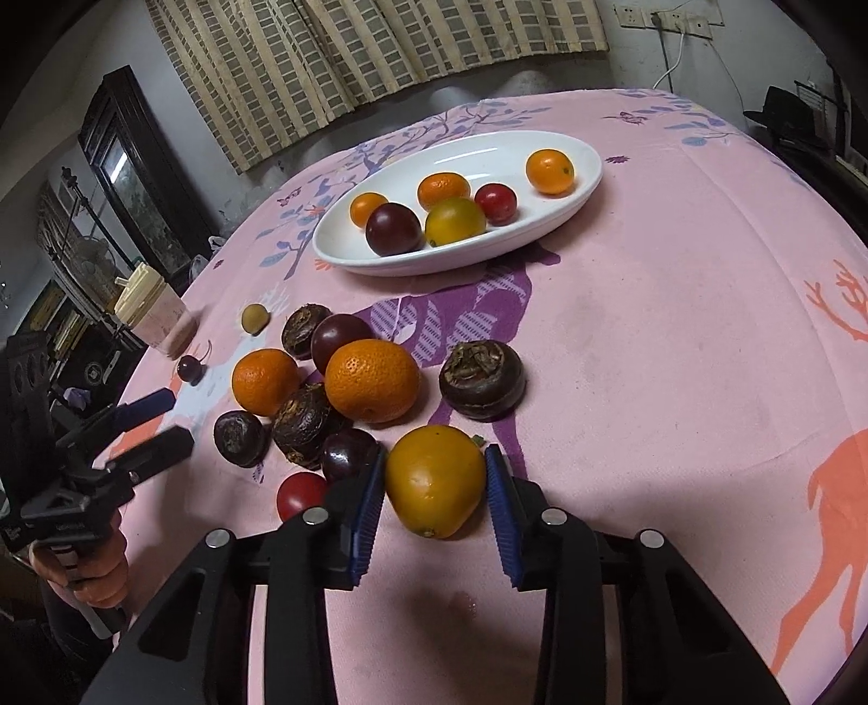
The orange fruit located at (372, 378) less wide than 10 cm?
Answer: yes
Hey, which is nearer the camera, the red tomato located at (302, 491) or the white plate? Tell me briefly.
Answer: It looks like the red tomato is nearer.
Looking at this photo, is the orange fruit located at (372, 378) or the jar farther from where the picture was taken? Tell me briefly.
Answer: The jar is further.
